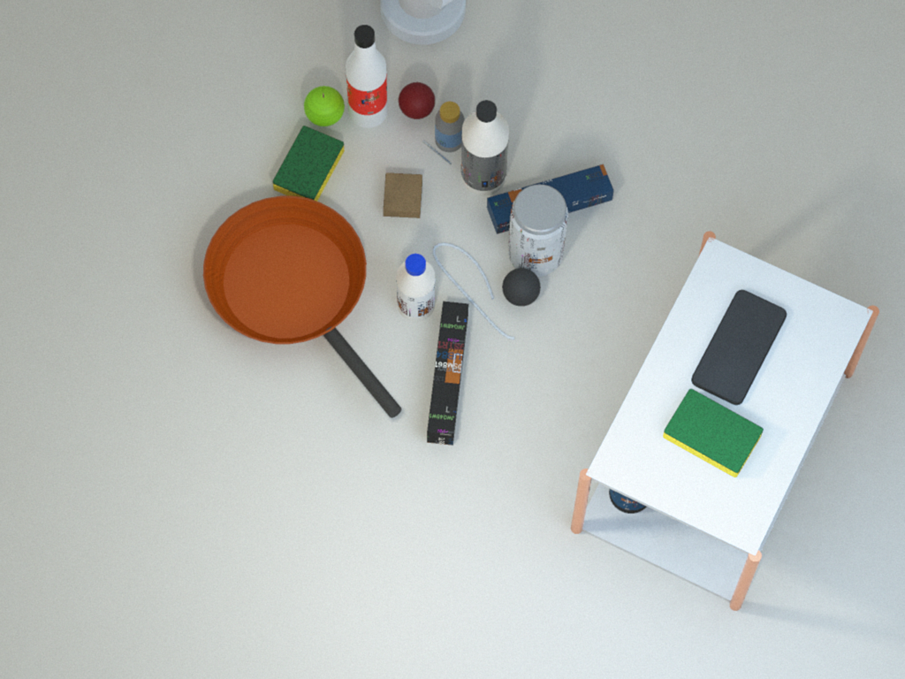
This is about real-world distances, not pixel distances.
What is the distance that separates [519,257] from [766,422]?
0.49 meters

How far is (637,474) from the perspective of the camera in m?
3.25

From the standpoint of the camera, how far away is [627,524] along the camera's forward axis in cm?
344.7

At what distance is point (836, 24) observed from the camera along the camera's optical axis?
12.413 feet

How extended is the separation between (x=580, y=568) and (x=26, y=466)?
0.81m

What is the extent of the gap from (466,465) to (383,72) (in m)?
0.59

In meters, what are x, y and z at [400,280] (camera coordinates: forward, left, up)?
(3.486, 0.074, 0.084)

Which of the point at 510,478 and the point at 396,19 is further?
the point at 396,19

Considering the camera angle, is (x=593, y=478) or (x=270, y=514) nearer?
(x=593, y=478)

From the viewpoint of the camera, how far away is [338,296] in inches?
141.27

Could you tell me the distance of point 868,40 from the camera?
3.77 metres

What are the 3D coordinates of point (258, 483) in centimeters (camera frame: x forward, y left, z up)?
(347.6, 27.8, -20.6)

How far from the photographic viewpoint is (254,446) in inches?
137.74

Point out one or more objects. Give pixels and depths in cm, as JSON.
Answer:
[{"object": "sponge", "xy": [712, 432], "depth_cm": 324.6}, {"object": "ball", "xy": [416, 100], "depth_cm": 366.3}]

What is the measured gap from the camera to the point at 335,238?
11.866ft

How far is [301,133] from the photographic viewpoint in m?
3.67

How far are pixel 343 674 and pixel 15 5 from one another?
1.19m

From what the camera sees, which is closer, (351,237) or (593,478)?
(593,478)
